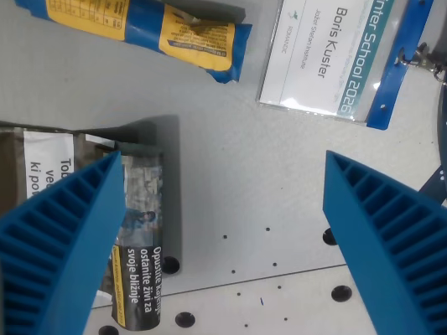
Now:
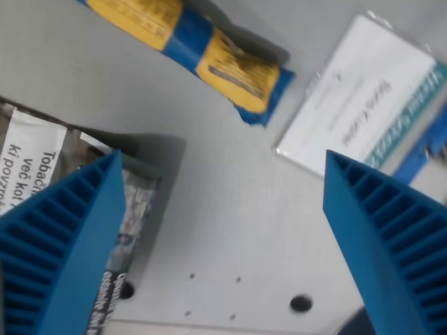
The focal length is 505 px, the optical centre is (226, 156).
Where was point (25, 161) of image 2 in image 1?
[47, 173]
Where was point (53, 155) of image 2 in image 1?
[69, 161]
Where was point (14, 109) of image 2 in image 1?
[24, 130]
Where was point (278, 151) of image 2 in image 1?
[262, 101]
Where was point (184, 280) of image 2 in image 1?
[219, 243]
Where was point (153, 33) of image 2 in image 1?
[111, 27]
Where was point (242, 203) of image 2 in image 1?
[247, 158]
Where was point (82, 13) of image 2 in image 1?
[51, 28]
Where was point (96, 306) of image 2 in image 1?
[144, 281]
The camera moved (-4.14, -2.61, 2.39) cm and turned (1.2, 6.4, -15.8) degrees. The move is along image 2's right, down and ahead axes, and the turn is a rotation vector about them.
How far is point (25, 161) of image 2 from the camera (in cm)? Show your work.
Same point in image 1: (47, 173)
Lens distortion: small
Corrected for the turn = (47, 173) rotated by (-1.2, -6.4, 15.8) degrees = (-18, 125)
Parallax in x = -18 - 25 = -43 px
Pixels from centre = -18 - 226 = -244 px
Depth = (focal length × move right - pixels from centre × move ahead) / parallax = (505 × (-4.14) - (-244) × 2.39) / (-43) = (-2090.7 - (-583.16)) / (-43) = -1507.54 / (-43) = 35.1 cm
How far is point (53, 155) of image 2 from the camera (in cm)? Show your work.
Same point in image 1: (69, 161)
Lens distortion: small
Corrected for the turn = (69, 161) rotated by (-1.2, -6.4, 15.8) degrees = (9, 119)
Parallax in x = 9 - 53 = -44 px
Pixels from centre = 9 - 226 = -217 px
Depth = (focal length × move right - pixels from centre × move ahead) / parallax = (505 × (-4.14) - (-217) × 2.39) / (-44) = (-2090.7 - (-518.63)) / (-44) = -1572.07 / (-44) = 35.7 cm
